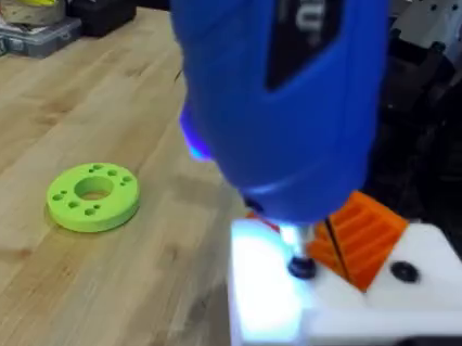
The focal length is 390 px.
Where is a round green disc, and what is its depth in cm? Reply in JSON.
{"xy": [92, 200], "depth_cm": 40.0}
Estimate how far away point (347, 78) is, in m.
0.098
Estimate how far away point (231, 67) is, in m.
0.099
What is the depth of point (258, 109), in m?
0.101
